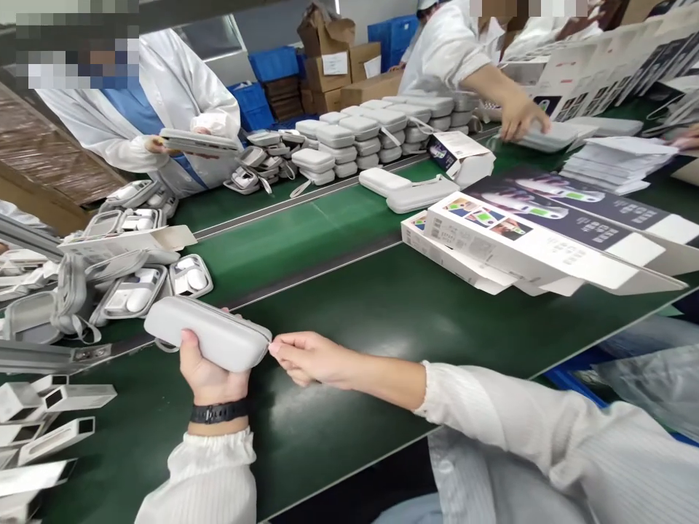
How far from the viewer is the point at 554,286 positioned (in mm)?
335

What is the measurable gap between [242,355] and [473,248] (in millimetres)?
374

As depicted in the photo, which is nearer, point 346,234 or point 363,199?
point 346,234

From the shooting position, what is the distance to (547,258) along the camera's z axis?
272mm

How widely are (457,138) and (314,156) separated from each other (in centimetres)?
43.7

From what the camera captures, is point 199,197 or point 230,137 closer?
point 230,137

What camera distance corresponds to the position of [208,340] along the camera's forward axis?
0.916ft

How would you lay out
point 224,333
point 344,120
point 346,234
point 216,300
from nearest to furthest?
point 224,333 < point 216,300 < point 346,234 < point 344,120

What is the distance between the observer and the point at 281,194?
31.04 inches

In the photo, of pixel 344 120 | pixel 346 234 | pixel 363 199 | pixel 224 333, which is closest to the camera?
pixel 224 333

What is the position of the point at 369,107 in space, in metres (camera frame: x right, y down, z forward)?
(0.064, -0.692, 0.777)

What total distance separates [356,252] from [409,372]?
1.093ft

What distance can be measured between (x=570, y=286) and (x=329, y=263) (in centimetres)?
38.5

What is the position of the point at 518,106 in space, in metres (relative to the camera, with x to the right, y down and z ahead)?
(0.418, -0.517, 0.616)

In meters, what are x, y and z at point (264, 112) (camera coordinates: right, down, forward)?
(-0.988, -2.290, 2.532)

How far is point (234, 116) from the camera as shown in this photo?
67.7 cm

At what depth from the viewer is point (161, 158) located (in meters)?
0.616

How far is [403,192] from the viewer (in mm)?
580

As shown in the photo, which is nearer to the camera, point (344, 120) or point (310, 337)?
point (310, 337)

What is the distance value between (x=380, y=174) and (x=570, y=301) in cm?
55.0

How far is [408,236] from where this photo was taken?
1.556ft

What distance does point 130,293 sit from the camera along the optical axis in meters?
0.435

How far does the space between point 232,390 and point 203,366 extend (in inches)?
2.28
